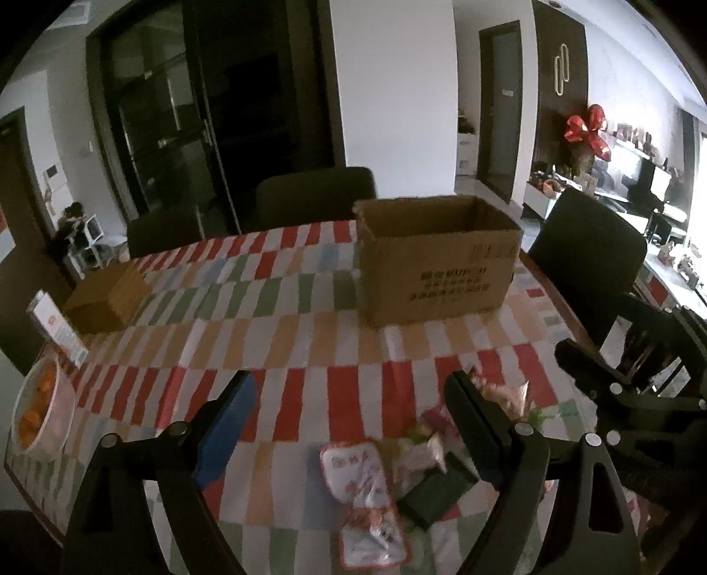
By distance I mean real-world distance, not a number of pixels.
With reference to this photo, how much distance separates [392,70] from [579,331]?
1.319 meters

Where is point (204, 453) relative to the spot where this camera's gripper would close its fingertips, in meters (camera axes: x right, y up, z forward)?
(-0.043, -0.010, -0.068)

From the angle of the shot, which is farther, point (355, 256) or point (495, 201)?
point (495, 201)

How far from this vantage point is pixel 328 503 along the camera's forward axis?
0.237 m

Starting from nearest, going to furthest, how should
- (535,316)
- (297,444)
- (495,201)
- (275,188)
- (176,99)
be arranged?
(297,444), (535,316), (275,188), (176,99), (495,201)

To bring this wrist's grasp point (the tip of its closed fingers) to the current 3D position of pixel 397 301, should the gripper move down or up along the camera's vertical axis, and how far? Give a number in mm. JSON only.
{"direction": "up", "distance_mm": 34}

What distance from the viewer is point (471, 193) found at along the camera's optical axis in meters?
2.700

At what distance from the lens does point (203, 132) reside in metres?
1.169

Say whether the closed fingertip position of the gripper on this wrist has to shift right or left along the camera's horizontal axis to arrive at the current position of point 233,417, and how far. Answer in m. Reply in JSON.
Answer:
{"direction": "left", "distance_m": 0.043}

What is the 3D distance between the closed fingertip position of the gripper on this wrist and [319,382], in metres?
0.245

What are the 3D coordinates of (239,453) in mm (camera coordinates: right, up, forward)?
(-140, -192, 284)

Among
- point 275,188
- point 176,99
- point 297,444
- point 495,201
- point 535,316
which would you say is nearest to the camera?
point 297,444

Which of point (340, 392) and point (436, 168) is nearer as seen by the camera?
point (340, 392)

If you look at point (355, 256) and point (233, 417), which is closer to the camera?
point (233, 417)

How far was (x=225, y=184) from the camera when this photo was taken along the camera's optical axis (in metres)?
1.422

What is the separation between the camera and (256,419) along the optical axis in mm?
319

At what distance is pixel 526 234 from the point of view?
6.560 feet

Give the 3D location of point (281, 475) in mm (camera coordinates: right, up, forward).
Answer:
(-81, -203, 262)

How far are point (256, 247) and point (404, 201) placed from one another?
1.279 feet

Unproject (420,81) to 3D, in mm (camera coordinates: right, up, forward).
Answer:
(345, 1075, 979)

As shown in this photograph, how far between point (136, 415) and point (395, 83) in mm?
1524

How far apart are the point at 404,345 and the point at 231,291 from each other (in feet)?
1.188

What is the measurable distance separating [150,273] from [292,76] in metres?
1.255

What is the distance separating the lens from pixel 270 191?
753 millimetres

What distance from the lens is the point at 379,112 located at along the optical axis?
1103mm

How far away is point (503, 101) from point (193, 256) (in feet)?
11.303

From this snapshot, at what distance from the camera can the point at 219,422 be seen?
0.077 meters
